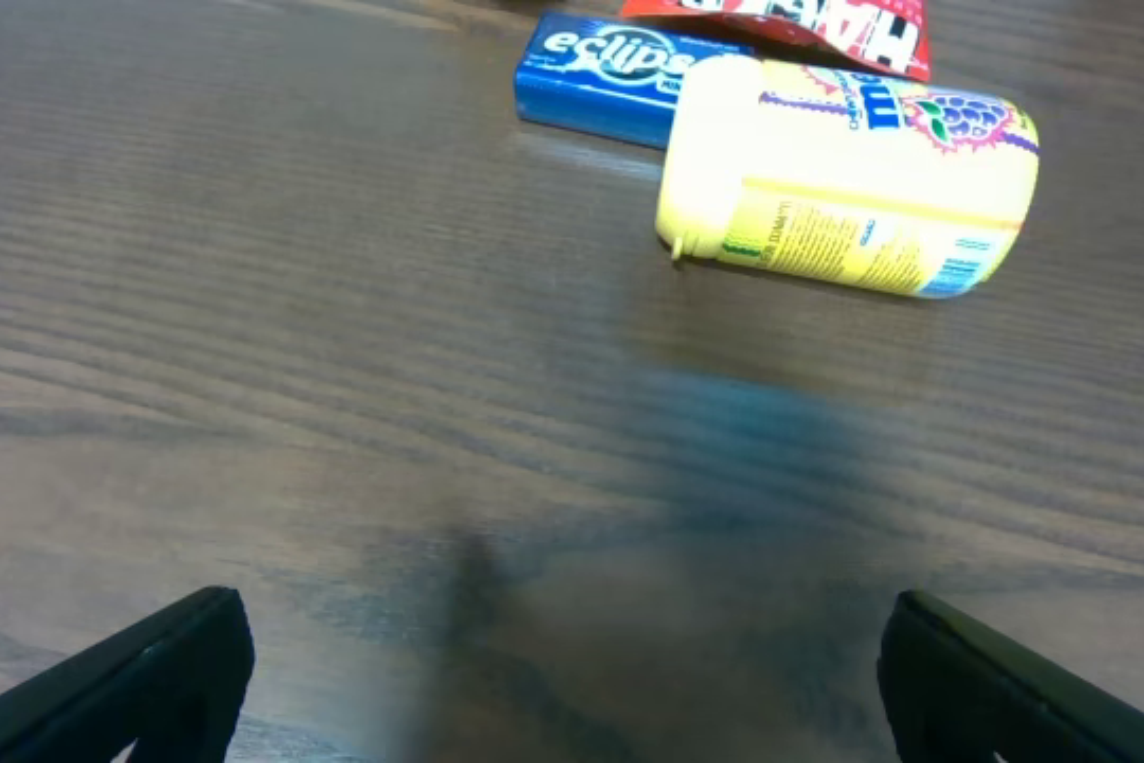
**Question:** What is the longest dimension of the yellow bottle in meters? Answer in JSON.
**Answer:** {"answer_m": 0.092}

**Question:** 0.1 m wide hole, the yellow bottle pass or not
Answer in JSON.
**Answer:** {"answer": true}

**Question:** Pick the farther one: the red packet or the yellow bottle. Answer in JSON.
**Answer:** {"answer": "red packet"}

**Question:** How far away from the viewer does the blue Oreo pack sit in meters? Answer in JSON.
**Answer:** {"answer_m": 0.230}

